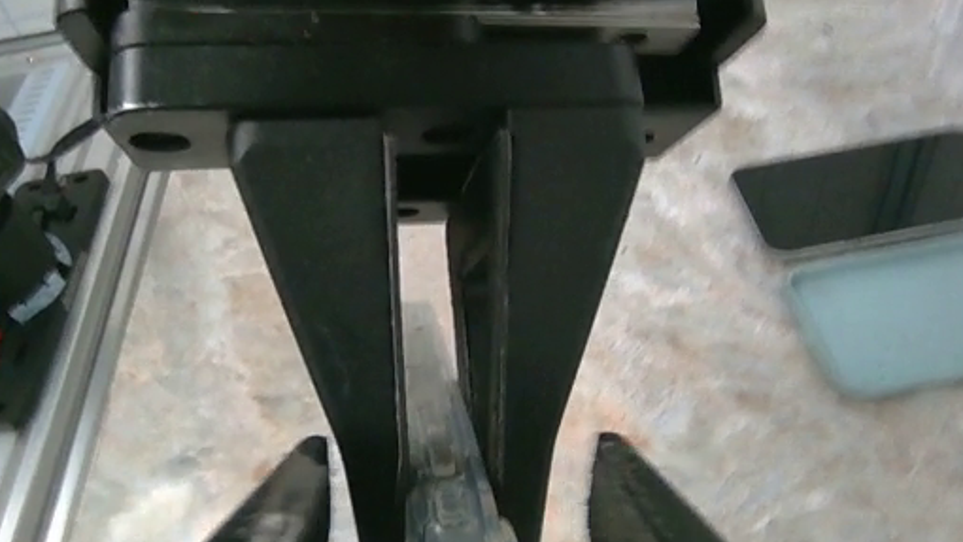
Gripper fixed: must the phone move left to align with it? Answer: Yes.
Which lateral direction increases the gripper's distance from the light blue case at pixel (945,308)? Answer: Left.
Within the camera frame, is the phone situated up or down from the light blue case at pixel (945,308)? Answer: Up.
